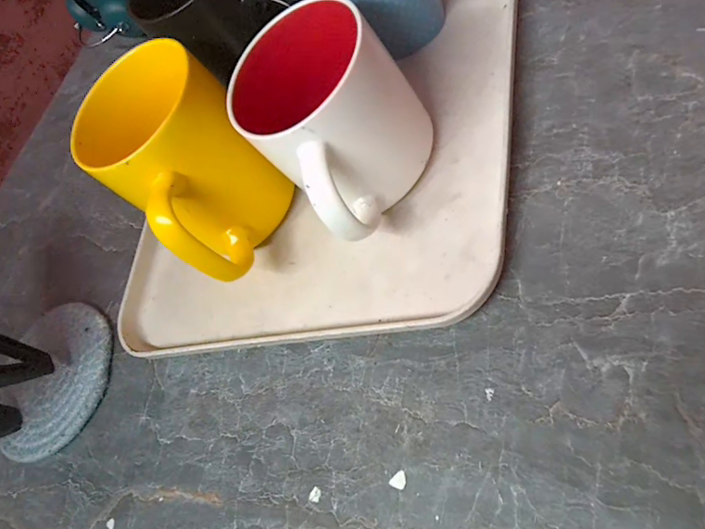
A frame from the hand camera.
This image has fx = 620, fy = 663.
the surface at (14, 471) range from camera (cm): 46.5
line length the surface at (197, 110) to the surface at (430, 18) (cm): 15.3
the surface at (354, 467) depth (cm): 31.5
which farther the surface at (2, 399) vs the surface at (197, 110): surface at (2, 399)
